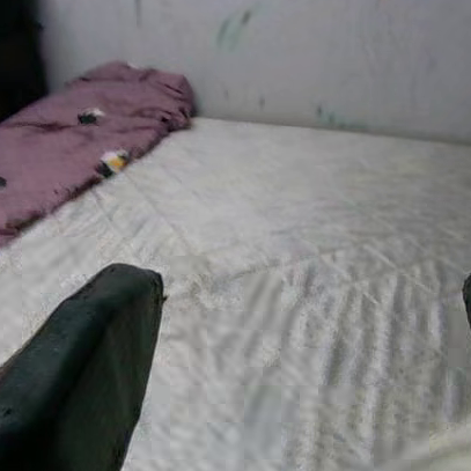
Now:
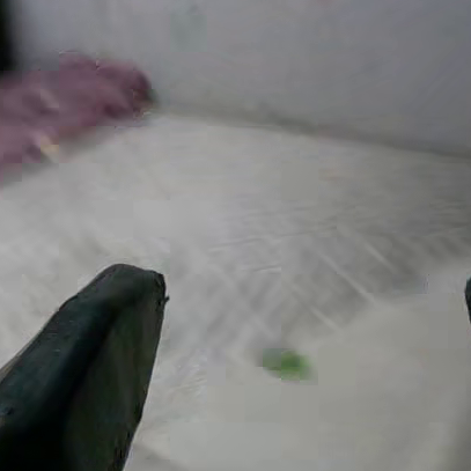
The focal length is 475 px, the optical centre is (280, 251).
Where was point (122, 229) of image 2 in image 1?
[233, 245]
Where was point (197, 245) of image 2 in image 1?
[318, 258]
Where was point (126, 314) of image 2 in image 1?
on the gripper
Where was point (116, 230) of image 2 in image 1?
[228, 247]
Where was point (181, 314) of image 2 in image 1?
[339, 332]
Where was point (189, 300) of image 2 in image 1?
[340, 316]
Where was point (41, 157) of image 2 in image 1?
[112, 174]
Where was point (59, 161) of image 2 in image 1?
[133, 176]
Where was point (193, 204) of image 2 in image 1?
[293, 214]
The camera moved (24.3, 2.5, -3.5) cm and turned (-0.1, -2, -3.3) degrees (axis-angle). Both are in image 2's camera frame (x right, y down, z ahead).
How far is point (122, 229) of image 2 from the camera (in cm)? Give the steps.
In image 1: (233, 245)
Lens distortion: small
Without the rotation = (233, 245) rotated by (0.1, 2, 3.3) degrees = (250, 242)
Shift in x = 250 − 122 = 128 px
Pixels from centre = 250 − 280 = -30 px
Depth = (focal length × move right − pixels from centre × move ahead) ÷ shift = (475 × 24.3 − (-30) × (-3.5)) ÷ 128 = (11542.5 − 105) ÷ 128 = 11437.5 ÷ 128 = 89.4 cm
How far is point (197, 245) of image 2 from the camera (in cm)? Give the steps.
In image 1: (318, 258)
Lens distortion: small
Without the rotation = (318, 258) rotated by (0.1, 2, 3.3) degrees = (334, 260)
Shift in x = 334 − 197 = 137 px
Pixels from centre = 334 − 280 = 54 px
Depth = (focal length × move right − pixels from centre × move ahead) ÷ shift = (475 × 24.3 − 54 × (-3.5)) ÷ 137 = (11542.5 − (-189)) ÷ 137 = 11731.5 ÷ 137 = 85.6 cm
